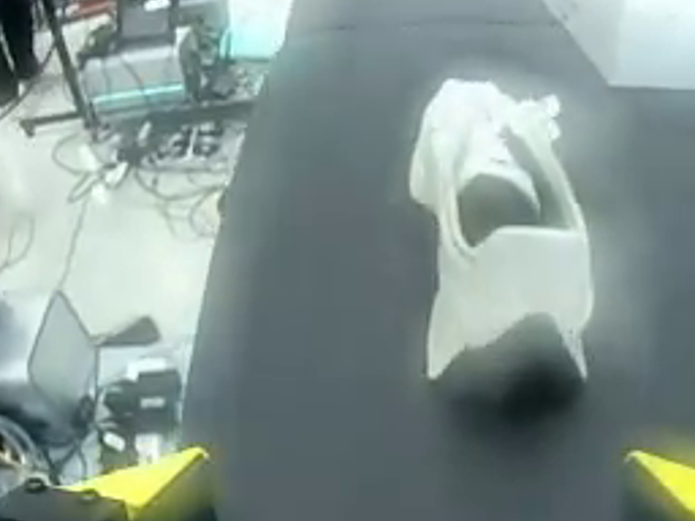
The width across the shoe seen at x=511, y=313 works out to 3 inches.
Of the white box and the shoe seen at x=511, y=313, the lower depth value goes to the shoe.
